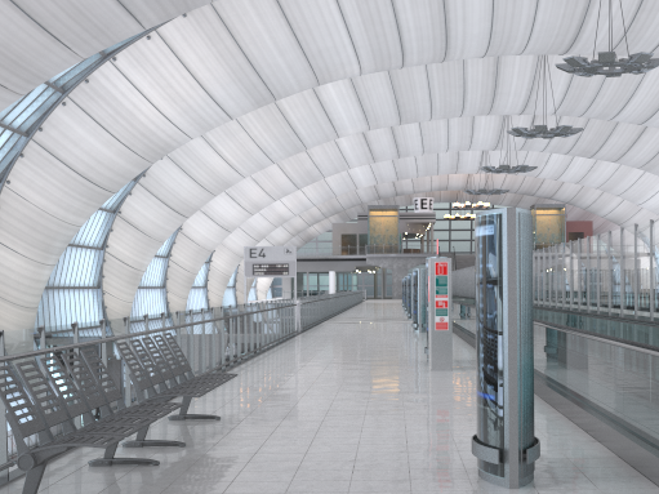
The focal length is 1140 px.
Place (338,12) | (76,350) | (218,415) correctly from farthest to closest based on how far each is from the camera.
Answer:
(338,12) > (218,415) > (76,350)

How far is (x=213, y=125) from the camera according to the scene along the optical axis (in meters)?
51.7

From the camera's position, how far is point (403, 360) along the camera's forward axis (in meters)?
20.9

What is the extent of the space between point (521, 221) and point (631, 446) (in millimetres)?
2053

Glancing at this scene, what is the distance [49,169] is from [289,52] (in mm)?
10820

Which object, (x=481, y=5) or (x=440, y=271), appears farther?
(x=481, y=5)

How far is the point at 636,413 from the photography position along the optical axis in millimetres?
8683

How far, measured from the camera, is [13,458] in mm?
8661

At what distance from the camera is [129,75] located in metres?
45.5

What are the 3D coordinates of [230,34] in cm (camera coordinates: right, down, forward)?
(-383, -828, 4521)

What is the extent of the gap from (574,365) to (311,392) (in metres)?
4.19

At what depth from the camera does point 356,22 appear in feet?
151

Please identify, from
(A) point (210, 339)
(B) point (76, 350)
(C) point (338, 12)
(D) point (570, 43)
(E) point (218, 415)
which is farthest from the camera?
(D) point (570, 43)

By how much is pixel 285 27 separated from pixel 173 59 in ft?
15.0

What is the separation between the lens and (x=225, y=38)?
149ft

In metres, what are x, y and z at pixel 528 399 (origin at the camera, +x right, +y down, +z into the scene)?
(1.36, 1.04, 7.71)

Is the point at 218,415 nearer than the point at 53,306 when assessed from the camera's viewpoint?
Yes

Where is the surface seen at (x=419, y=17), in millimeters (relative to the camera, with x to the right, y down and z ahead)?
(3664, -9258, 46285)

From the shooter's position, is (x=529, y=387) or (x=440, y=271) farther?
(x=440, y=271)

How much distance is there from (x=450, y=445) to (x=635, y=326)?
18.8 feet

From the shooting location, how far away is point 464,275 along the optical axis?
5339 cm

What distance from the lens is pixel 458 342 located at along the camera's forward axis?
2742 centimetres

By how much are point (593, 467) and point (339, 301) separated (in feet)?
172
